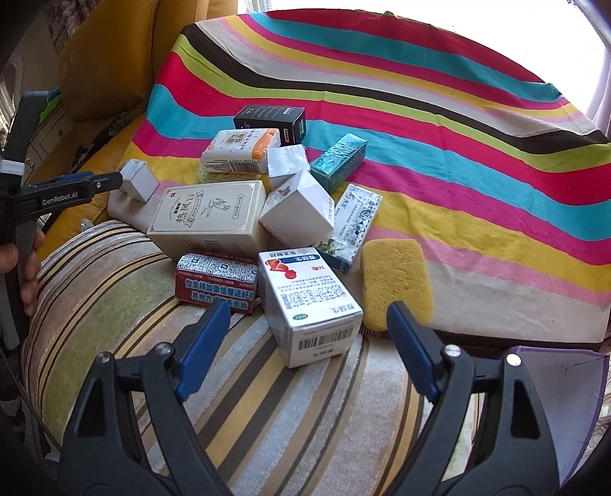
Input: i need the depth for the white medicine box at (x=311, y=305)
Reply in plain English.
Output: Looks like 0.116 meters.
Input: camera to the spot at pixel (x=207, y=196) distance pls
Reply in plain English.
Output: Somewhere near 0.172 meters.
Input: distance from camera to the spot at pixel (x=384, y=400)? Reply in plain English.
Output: Somewhere near 0.103 meters.
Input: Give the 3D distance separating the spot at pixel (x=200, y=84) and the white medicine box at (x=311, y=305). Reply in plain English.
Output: approx 0.429 meters
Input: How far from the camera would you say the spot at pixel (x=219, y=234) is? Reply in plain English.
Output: It's about 0.155 meters away.
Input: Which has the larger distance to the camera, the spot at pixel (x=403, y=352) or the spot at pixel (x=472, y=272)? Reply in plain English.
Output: The farther one is the spot at pixel (x=472, y=272).
